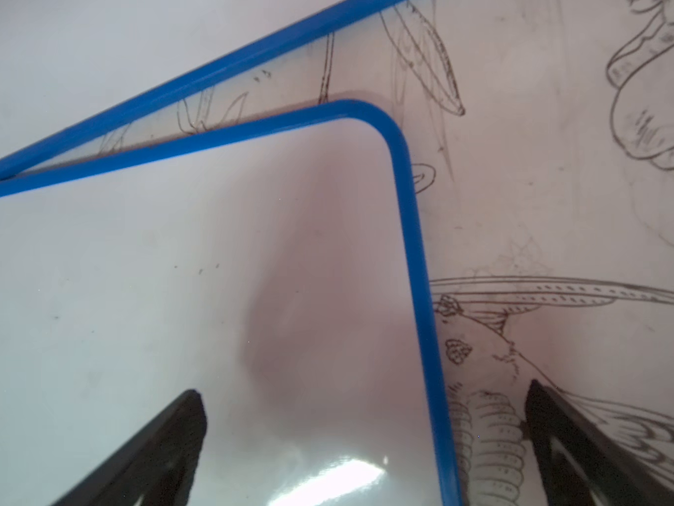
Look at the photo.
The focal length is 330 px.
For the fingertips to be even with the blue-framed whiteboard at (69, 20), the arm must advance 9.3 centimetres.
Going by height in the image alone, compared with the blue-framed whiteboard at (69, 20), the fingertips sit lower.
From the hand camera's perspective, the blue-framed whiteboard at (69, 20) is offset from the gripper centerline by 9.5 centimetres up.
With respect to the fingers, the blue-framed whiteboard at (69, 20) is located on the left.
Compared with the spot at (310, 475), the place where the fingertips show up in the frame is higher.
